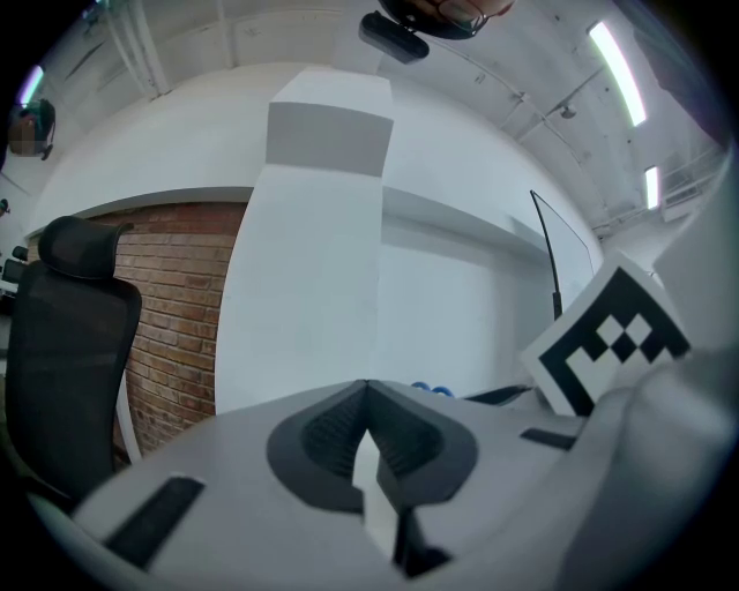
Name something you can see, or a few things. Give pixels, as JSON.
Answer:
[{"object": "blue handles", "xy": [441, 390]}]

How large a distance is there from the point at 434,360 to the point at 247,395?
2.133 feet

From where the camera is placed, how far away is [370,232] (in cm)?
48.5

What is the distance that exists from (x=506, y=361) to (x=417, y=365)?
0.570 m

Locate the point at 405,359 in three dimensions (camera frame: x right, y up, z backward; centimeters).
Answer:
(14.3, -24.9, -63.4)

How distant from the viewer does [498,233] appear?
2.449 feet

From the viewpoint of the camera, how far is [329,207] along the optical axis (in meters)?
0.472

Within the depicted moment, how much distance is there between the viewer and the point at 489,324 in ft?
2.506

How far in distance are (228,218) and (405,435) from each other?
0.867 m

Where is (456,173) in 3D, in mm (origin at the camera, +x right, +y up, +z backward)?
(426, 585, -691)

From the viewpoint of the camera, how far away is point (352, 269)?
45.2cm

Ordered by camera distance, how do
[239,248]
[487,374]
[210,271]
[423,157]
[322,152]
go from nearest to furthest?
[239,248] → [322,152] → [210,271] → [423,157] → [487,374]

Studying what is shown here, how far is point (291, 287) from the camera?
16.19 inches

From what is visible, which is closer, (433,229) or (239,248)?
(239,248)

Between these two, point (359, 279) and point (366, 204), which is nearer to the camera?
point (359, 279)

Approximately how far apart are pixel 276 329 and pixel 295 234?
0.824 ft

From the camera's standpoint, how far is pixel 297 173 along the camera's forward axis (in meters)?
0.471

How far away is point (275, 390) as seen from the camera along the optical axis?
35.9cm
